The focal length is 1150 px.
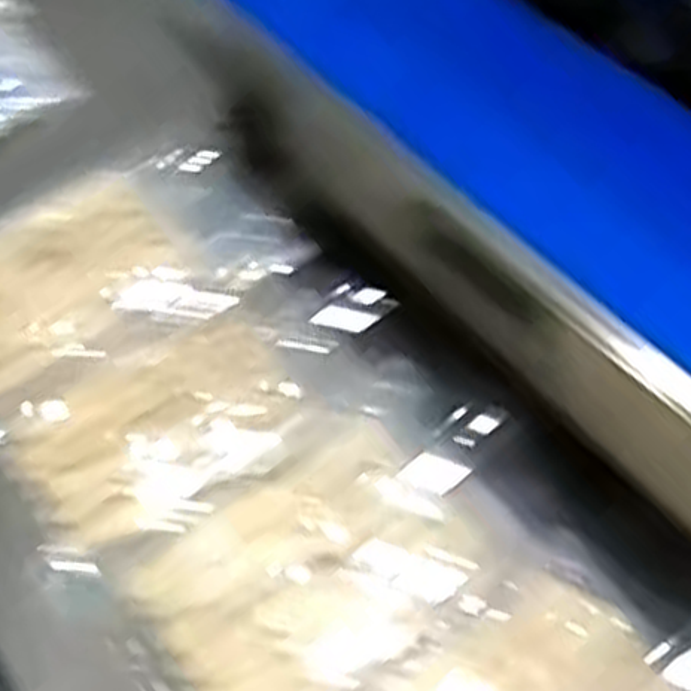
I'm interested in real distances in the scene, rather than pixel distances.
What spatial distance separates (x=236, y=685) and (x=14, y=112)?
54.8 centimetres

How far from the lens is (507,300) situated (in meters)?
0.599

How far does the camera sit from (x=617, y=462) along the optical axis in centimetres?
59.8

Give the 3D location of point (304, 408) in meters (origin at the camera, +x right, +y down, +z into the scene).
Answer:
(-0.024, 0.037, 0.674)

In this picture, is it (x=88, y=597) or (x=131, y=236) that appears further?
(x=131, y=236)

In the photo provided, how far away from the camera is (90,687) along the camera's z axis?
0.595m

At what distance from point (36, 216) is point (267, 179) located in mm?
170

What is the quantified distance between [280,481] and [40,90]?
0.473 meters

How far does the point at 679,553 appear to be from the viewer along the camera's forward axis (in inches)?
23.72

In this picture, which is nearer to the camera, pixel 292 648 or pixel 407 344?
pixel 292 648

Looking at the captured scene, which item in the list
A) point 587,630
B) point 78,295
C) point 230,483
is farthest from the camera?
point 78,295

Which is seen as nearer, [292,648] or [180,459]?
[292,648]

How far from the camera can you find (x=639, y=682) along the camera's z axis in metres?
0.555

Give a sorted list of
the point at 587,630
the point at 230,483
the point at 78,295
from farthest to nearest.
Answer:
the point at 78,295, the point at 230,483, the point at 587,630

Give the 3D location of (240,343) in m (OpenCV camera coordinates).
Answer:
(-0.064, -0.001, 0.702)

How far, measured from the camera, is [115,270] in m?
0.719

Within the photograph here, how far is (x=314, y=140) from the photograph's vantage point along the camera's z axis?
705mm

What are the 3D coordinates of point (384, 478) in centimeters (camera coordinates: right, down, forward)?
(2.1, 7.2, 62.9)

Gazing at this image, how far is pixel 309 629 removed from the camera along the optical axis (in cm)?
59.1

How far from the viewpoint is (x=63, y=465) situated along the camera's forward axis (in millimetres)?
664

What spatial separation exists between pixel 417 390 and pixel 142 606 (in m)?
0.196

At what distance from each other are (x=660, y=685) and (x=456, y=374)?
0.200 meters

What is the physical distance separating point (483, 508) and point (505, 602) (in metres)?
0.052
